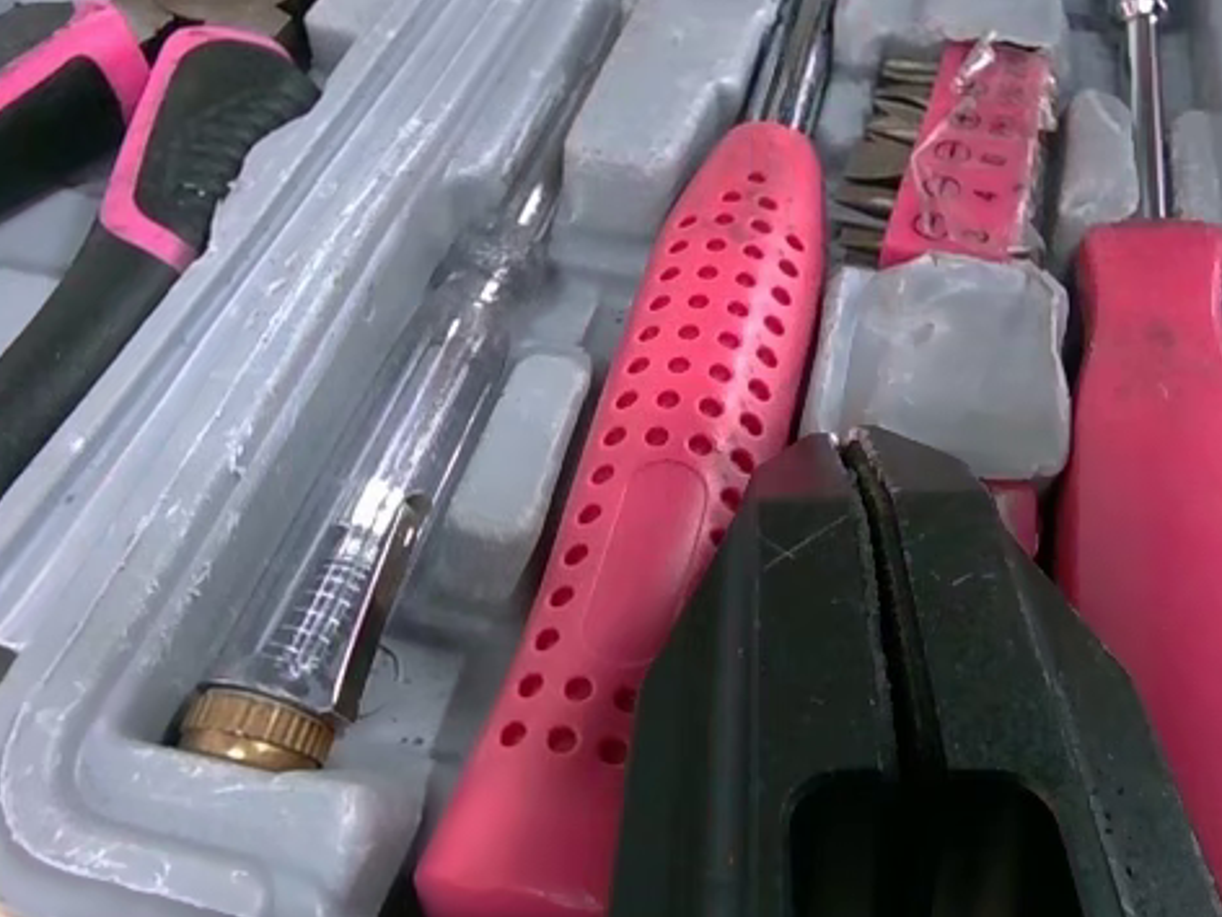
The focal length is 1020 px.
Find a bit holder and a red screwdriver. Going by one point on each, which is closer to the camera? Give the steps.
Bit holder: at (972, 159), depth ≈ 13.9 cm
Red screwdriver: at (1174, 496), depth ≈ 10.4 cm
Compare the depths: 10.4 < 13.9
Closer to the camera: red screwdriver
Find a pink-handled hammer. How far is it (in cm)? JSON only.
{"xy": [674, 467], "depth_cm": 10.5}
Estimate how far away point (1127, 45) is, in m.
0.164
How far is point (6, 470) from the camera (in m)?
0.105
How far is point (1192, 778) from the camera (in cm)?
8.5
